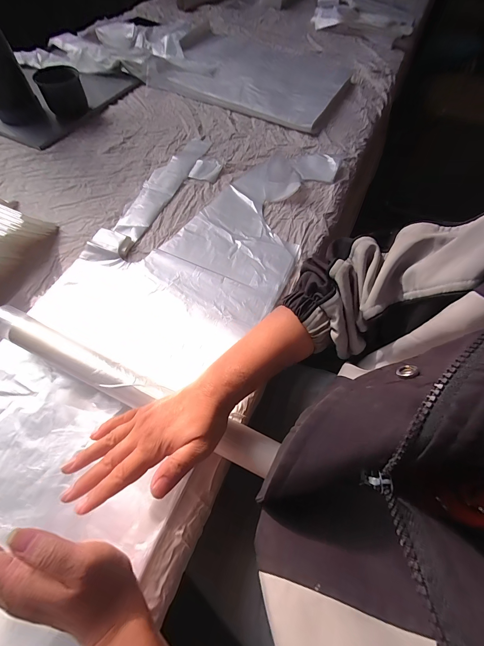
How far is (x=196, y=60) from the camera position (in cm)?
75.1

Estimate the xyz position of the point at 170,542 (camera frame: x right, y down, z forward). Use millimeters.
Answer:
(-74, 225, 292)

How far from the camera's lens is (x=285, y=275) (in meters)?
0.46

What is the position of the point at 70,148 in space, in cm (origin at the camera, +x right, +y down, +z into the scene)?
(-36.1, -36.6, 59.9)

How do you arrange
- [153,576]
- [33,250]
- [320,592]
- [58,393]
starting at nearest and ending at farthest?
[320,592] < [153,576] < [58,393] < [33,250]

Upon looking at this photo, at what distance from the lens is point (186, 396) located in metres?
0.28

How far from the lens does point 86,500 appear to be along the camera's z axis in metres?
0.23

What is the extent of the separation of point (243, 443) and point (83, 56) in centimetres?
101.9

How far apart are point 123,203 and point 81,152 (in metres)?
0.19

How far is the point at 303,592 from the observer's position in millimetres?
155

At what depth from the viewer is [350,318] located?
0.28 m

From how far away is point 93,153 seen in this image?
596 mm

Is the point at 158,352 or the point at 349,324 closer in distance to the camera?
the point at 349,324

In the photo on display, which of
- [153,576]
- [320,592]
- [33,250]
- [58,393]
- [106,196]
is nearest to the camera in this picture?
[320,592]

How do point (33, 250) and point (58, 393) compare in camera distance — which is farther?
point (33, 250)

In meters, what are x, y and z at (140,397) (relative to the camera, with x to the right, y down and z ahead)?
(-0.114, 0.084, 0.320)

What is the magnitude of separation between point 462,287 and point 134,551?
1.221 feet

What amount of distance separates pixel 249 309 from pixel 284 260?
111 millimetres

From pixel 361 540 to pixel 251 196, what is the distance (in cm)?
52.2

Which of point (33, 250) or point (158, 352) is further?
point (33, 250)

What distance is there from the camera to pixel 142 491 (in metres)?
0.31

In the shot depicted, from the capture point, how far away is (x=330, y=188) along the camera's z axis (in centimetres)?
56.7

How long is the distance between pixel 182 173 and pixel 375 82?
2.193 feet
